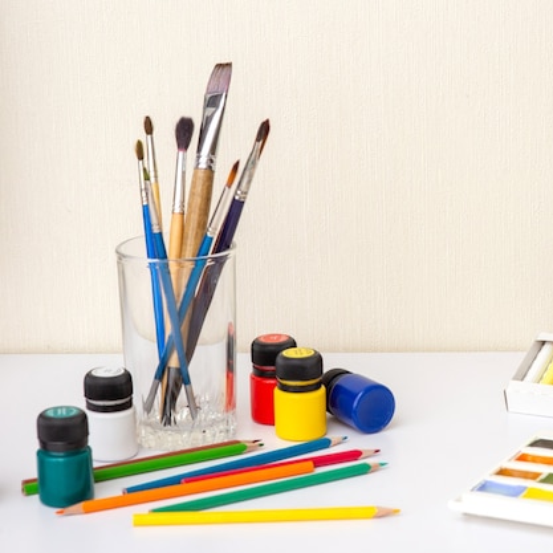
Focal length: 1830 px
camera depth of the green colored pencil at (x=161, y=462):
1.26 m
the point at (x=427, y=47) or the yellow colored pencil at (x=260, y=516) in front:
The yellow colored pencil at (x=260, y=516)
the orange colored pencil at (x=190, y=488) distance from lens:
1.21 m
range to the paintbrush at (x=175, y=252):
1.31 m
